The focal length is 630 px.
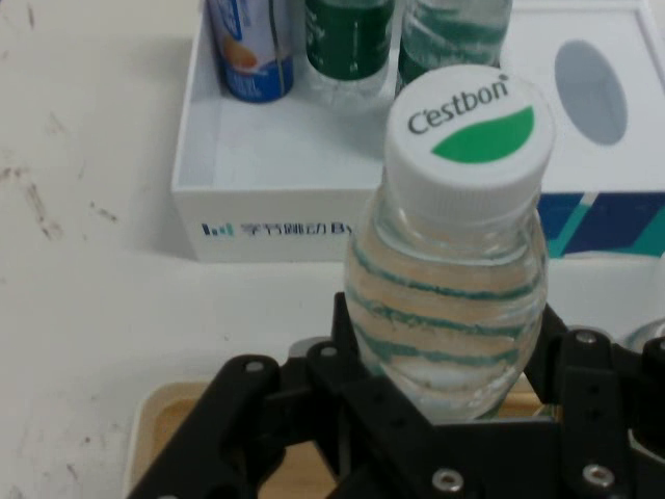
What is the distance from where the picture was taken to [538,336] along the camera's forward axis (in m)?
0.162

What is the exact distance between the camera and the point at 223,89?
1.573 feet

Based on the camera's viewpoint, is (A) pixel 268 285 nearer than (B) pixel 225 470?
No

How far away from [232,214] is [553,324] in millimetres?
233

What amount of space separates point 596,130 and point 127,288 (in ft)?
0.998

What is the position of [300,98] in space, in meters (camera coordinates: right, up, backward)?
(-0.025, 0.115, -0.479)

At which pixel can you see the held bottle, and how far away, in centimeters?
(457, 270), 13.8 centimeters

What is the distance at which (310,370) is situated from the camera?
0.140 meters

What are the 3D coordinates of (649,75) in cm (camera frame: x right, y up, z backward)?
(19.7, 10.8, -39.6)

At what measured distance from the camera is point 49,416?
1.192 ft

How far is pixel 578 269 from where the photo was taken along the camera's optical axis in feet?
1.367

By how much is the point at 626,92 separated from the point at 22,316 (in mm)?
397

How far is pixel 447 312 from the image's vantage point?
14.4 cm

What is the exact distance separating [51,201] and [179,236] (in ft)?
0.310

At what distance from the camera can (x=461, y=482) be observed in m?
0.091

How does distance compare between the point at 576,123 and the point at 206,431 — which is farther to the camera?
the point at 576,123

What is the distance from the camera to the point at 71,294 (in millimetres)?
402

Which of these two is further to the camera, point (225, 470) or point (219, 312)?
point (219, 312)
